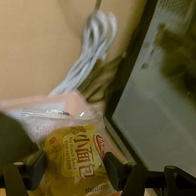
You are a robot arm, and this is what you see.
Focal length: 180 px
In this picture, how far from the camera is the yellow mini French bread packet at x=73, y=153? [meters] 0.127 m.
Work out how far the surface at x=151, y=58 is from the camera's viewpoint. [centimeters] 28.2 cm.
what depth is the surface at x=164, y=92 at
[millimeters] 259 mm.
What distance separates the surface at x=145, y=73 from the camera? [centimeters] 28.1 cm.
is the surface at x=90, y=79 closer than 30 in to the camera Yes.
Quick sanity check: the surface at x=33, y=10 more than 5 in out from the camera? Yes.
